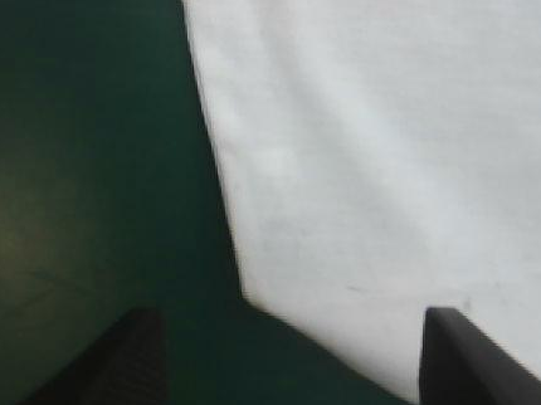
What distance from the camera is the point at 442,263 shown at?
0.627 feet

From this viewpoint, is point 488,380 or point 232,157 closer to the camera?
point 488,380

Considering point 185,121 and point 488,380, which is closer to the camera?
point 488,380

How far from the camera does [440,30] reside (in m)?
0.18

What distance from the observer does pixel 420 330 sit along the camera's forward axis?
0.19 metres

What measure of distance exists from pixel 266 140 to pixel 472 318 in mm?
85

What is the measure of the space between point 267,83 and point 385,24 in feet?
0.13

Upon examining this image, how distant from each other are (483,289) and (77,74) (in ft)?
0.45

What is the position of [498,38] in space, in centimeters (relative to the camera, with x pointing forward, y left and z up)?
(18.5, -6.9, 4.9)

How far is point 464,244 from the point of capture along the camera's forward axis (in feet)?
0.63

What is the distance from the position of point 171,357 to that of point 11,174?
2.81 inches

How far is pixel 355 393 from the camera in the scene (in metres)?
0.19

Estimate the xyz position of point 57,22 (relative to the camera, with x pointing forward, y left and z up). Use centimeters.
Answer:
(18.0, 6.1, 5.2)

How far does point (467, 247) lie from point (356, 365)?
5.0 cm

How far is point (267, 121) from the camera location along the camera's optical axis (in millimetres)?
186

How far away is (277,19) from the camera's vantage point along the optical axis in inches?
7.13

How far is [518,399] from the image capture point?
8.3 cm

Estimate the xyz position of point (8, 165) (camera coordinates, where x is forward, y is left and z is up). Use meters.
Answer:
(0.184, 0.076, 0.011)

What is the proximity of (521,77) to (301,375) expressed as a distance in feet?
0.37

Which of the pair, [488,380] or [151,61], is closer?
[488,380]

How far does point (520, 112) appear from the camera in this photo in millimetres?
188
